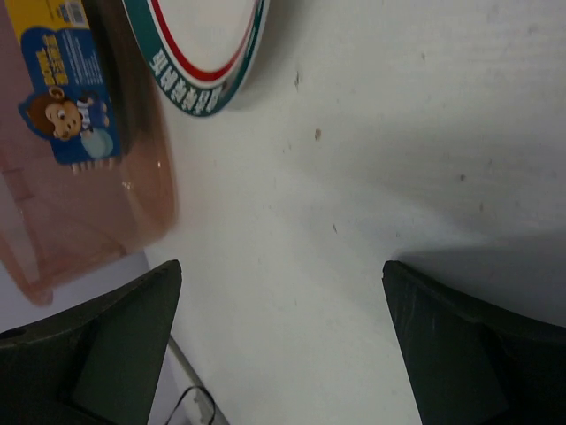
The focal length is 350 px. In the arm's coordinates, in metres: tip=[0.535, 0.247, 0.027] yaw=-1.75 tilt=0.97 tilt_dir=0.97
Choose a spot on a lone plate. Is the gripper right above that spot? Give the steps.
Lone plate: at (204, 53)
Where the gripper would land: (338, 243)
Error right in the picture ≈ -0.109 m
Error up in the picture ≈ 0.078 m
Picture right, in the arm's axes = (cos(yaw), sin(yaw)) = (cos(-1.75), sin(-1.75)) = (-0.178, -0.984)
Picture up, in the arm's axes = (-sin(yaw), cos(yaw)) = (0.984, -0.178)
Move = error right * picture right + error up * picture up = -0.109 * (-0.178, -0.984) + 0.078 * (0.984, -0.178) = (0.096, 0.093) m
Target = tip + move = (0.535, 0.247) + (0.096, 0.093) = (0.631, 0.340) m
Distance to move = sqrt(0.096^2 + 0.093^2) = 0.134 m
Lined up (within 0.02 m)? 0.134 >= 0.02, so no
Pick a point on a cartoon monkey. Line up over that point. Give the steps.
Cartoon monkey: at (62, 115)
Where the gripper would land: (338, 243)
Error right in the picture ≈ -0.239 m
Error up in the picture ≈ 0.031 m
Picture right, in the arm's axes = (cos(yaw), sin(yaw)) = (cos(-1.75), sin(-1.75)) = (-0.178, -0.984)
Picture up, in the arm's axes = (-sin(yaw), cos(yaw)) = (0.984, -0.178)
Move = error right * picture right + error up * picture up = -0.239 * (-0.178, -0.984) + 0.031 * (0.984, -0.178) = (0.073, 0.230) m
Target = tip + move = (0.535, 0.247) + (0.073, 0.230) = (0.608, 0.477) m
Distance to move = sqrt(0.073^2 + 0.230^2) = 0.241 m
Already lined up (within 0.02 m)? 0.241 >= 0.02, so no
